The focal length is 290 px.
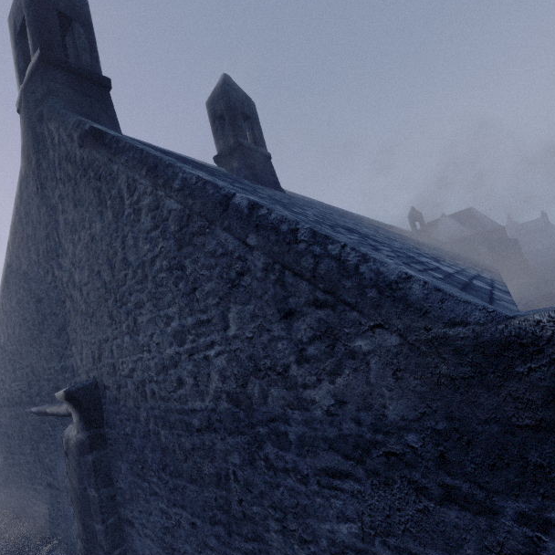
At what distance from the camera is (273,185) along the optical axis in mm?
10970

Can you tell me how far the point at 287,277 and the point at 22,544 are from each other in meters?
8.69

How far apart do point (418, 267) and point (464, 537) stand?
11.2ft

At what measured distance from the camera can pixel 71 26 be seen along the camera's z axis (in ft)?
21.7

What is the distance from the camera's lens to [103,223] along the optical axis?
3.98 metres

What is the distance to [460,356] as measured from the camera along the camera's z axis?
4.51 ft

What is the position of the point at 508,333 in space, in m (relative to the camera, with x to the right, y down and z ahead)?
(1.01, 0.24, 1.29)

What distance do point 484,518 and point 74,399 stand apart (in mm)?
4896

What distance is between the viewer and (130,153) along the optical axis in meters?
3.48

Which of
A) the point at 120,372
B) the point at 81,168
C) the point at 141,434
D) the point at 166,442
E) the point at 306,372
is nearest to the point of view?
the point at 306,372

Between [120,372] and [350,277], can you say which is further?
[120,372]

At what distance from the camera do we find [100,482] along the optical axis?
4262mm

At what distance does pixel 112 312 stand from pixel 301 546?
3.37m

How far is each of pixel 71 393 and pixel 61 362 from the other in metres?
1.78

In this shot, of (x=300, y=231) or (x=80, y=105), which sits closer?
(x=300, y=231)

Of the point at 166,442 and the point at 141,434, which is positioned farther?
the point at 141,434

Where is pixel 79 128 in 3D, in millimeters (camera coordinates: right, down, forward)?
(-3065, -2318, 4463)

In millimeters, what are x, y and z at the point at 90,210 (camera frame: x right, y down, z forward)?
(-2743, -989, 4246)

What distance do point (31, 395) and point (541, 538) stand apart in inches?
339

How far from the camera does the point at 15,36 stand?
6.65 metres

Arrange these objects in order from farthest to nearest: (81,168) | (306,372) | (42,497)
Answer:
1. (42,497)
2. (81,168)
3. (306,372)

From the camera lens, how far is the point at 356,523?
6.01ft

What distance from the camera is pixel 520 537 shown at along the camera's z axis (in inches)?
51.8
